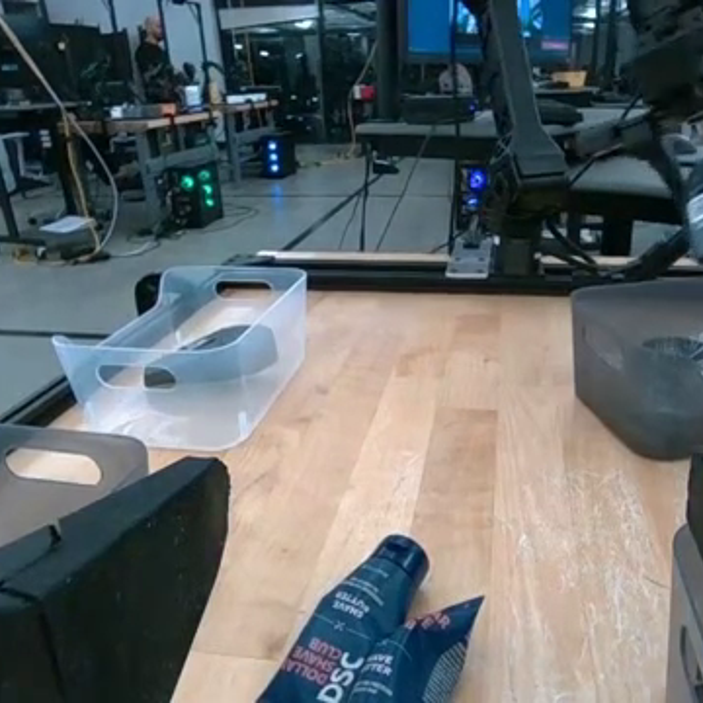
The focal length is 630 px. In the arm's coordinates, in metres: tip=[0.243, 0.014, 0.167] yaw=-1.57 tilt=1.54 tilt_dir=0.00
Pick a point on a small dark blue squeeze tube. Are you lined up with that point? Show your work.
Small dark blue squeeze tube: pixel (364, 608)
Going straight down, the gripper lands: below the picture
Error right in the picture: about -0.030 m
Error up in the picture: about 0.126 m
Picture right, in the arm's axes = (cos(yaw), sin(yaw)) = (cos(-1.57), sin(-1.57)) = (0.001, -1.000)
Picture up, in the arm's axes = (-sin(yaw), cos(yaw)) = (1.000, 0.001)
Move = error right * picture right + error up * picture up = -0.030 * (0.001, -1.000) + 0.126 * (1.000, 0.001) = (0.126, 0.030) m
New position = tip + move = (0.243, 0.014) + (0.126, 0.030) = (0.369, 0.044) m
Distance to move = sqrt(0.126^2 + 0.030^2) = 0.130 m
Lined up (within 0.02 m)? 0.130 >= 0.02, so no
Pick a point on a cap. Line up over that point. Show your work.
Cap: pixel (399, 549)
Going straight down, the gripper lands: below the picture
Error right in the picture: about -0.014 m
Error up in the picture: about 0.161 m
Picture right, in the arm's axes = (cos(yaw), sin(yaw)) = (cos(-1.57), sin(-1.57)) = (0.001, -1.000)
Picture up, in the arm's axes = (-sin(yaw), cos(yaw)) = (1.000, 0.001)
Move = error right * picture right + error up * picture up = -0.014 * (0.001, -1.000) + 0.161 * (1.000, 0.001) = (0.161, 0.014) m
New position = tip + move = (0.243, 0.014) + (0.161, 0.014) = (0.404, 0.028) m
Distance to move = sqrt(0.161^2 + 0.014^2) = 0.162 m
Lined up before the move (within 0.02 m)? 0.162 >= 0.02, so no
